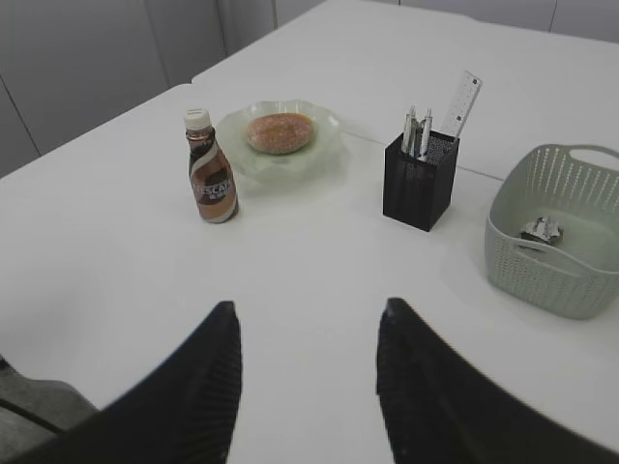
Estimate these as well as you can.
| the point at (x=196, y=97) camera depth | 101.6 centimeters |
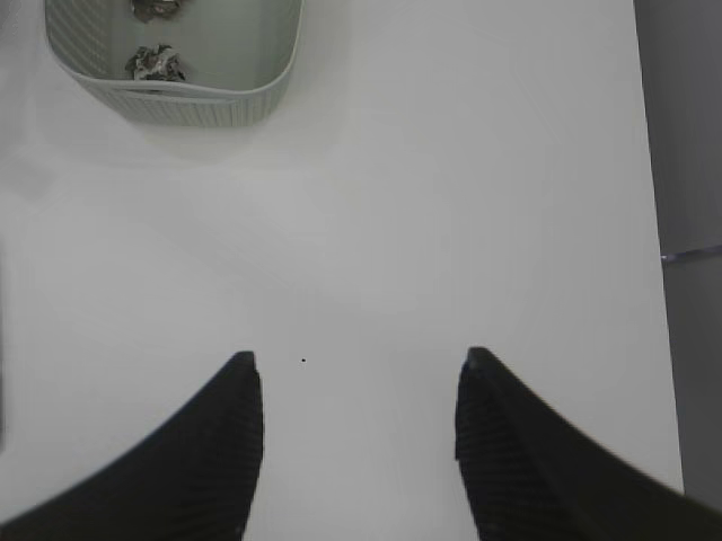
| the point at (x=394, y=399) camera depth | 41.7 centimeters |
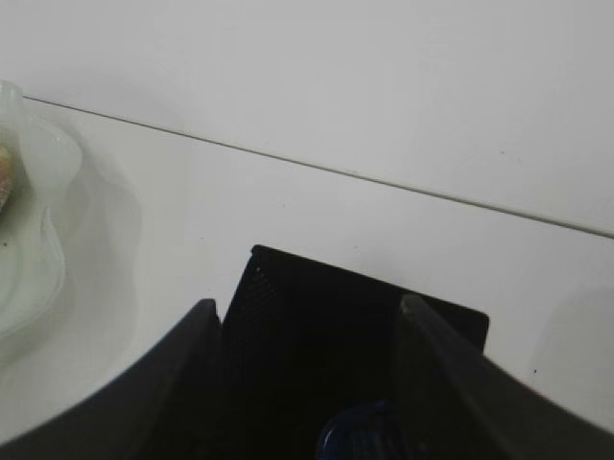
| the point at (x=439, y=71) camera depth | 30.2 centimeters |
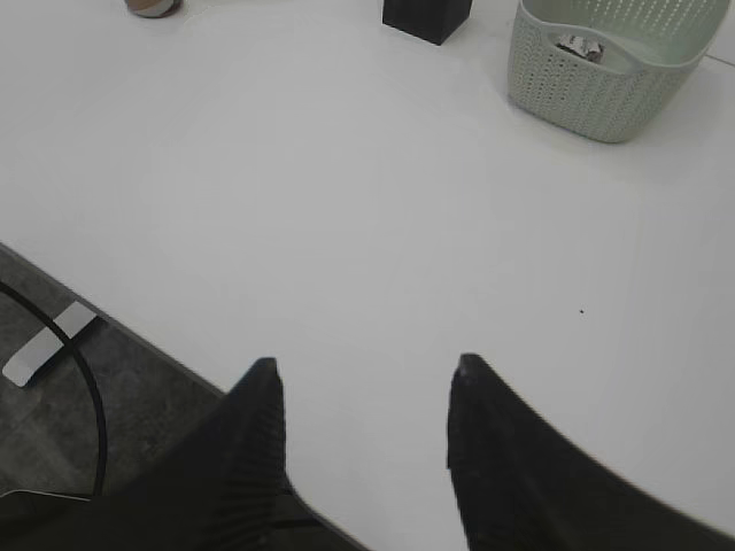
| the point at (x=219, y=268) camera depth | 40.6 centimeters |
